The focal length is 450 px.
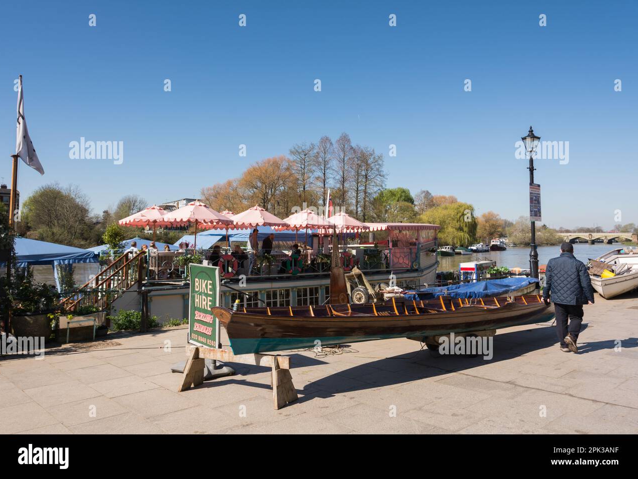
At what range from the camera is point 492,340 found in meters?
9.13

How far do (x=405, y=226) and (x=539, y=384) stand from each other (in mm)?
16843

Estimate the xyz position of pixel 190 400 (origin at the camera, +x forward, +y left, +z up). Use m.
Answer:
(6.20, 1.79, -2.24)

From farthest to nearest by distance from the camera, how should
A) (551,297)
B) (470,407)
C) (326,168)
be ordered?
1. (326,168)
2. (551,297)
3. (470,407)

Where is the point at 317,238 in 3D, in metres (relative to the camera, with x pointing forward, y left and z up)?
(28.44, 0.10, 0.05)

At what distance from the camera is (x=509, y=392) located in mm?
6333

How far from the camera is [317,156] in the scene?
42561mm

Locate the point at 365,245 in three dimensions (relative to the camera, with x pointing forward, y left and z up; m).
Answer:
(27.46, -2.84, -0.35)

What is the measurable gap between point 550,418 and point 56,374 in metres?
7.61

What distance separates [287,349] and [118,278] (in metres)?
10.5

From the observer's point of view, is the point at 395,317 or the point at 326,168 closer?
the point at 395,317

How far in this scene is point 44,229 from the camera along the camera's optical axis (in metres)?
46.0

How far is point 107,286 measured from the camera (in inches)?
547

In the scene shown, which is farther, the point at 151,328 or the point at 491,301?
the point at 151,328

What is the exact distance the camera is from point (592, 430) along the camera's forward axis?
16.1 feet

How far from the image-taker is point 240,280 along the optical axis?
16.0 metres

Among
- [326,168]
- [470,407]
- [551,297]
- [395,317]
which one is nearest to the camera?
[470,407]

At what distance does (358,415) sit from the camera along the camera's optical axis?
5525 mm

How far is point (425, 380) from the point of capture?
7089 millimetres

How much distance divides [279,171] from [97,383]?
39136mm

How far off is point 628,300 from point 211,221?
1543 centimetres

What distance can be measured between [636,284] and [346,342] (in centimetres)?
1460

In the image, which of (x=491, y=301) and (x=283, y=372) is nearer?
(x=283, y=372)
